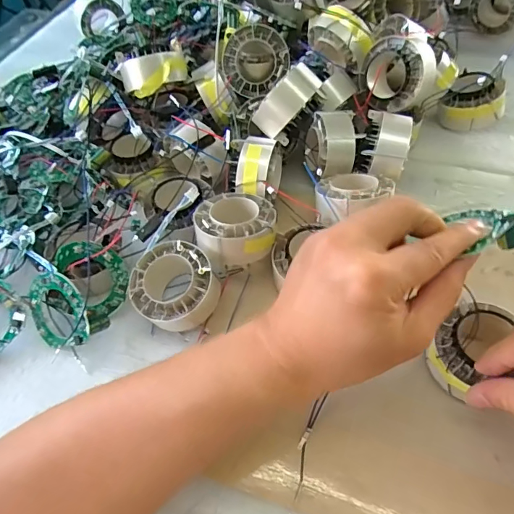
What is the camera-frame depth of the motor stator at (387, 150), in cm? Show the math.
Edge pixels: (391, 113), (377, 176)
Physical size across the line of sight ~ 6.1 cm
Size in the image = sqrt((391 - 377)**2 + (176 - 113)**2) = 65 px
Focal length ~ 440 px
Distance = focal length * physical size / size in the image = 440 * 6.1 / 65 = 41.3 cm
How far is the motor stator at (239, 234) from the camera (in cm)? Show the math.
Edge pixels: (194, 232), (276, 232)
Physical size across the line of sight ~ 6.8 cm
Size in the image = 276 - 194 = 82 px
Distance = focal length * physical size / size in the image = 440 * 6.8 / 82 = 36.5 cm
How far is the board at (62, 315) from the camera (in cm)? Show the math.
Edge pixels: (49, 272), (66, 347)
Physical size across the line of sight ~ 6.0 cm
Size in the image = sqrt((66 - 49)**2 + (347 - 272)**2) = 77 px
Distance = focal length * physical size / size in the image = 440 * 6.0 / 77 = 34.3 cm
